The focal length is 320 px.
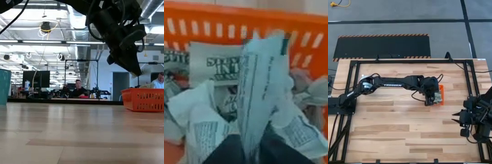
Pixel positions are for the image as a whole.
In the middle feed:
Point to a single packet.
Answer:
[251,121]

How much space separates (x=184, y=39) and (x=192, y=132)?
6.0 cm

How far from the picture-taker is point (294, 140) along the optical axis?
0.490 feet

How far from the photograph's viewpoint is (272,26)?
17.6 centimetres

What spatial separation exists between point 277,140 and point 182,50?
11.6 centimetres

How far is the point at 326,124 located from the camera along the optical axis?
0.179 m

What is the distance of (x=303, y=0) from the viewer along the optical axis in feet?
0.775

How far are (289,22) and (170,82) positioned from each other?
0.255 feet

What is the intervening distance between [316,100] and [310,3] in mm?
91

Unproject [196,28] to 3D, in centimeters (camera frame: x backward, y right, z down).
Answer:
(-18.1, -2.9, -3.0)

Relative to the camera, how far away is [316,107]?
7.02 inches

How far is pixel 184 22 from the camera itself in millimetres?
177

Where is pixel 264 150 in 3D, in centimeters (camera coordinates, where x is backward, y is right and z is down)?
(-9.2, 0.5, 2.0)

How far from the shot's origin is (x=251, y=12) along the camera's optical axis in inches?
6.75

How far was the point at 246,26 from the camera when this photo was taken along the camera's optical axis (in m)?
0.177
